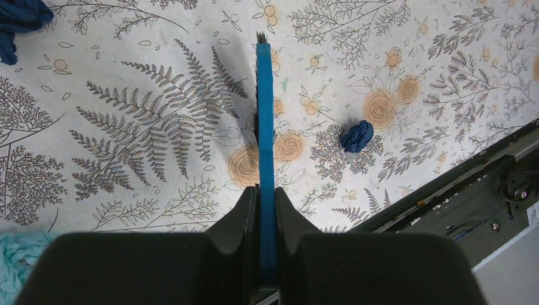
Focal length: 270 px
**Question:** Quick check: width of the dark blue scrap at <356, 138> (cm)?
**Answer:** Approx. 2.2 cm

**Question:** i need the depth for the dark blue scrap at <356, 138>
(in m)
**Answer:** Approx. 0.261 m

